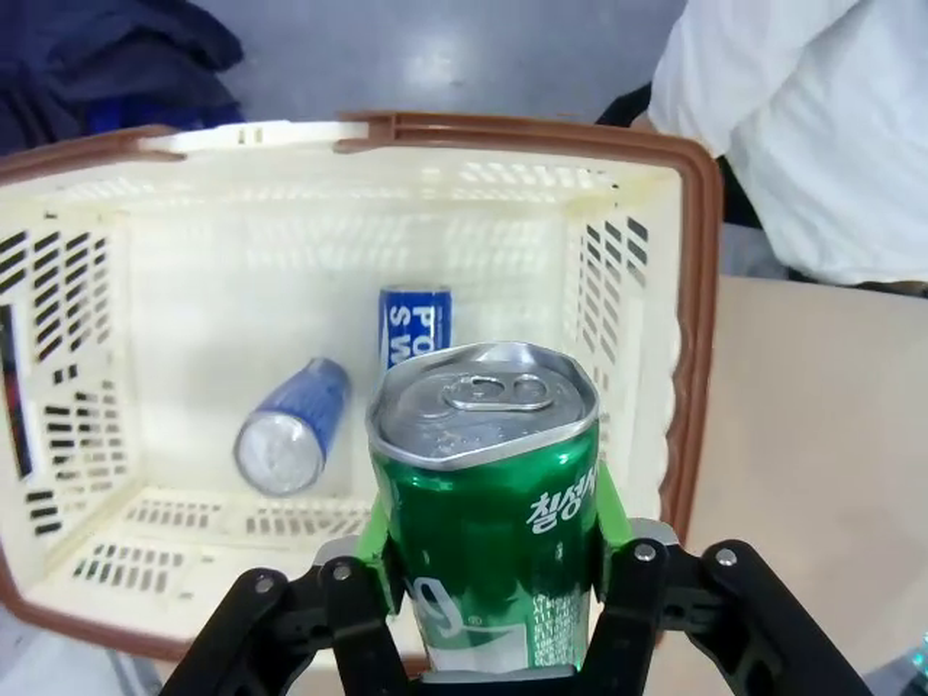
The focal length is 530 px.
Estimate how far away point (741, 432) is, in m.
0.44
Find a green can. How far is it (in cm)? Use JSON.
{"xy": [487, 514], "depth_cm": 10.3}
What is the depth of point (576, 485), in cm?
10.8
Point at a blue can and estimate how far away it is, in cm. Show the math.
Pixel: (415, 328)
Endpoints: (380, 329), (451, 329)
Size in the image = 451 − 380 = 71 px
True size ≈ 4.9 cm
Depth = focal length × true size ÷ size in the image = 530 × 4.9 ÷ 71 = 36.6 cm
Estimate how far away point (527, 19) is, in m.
1.09
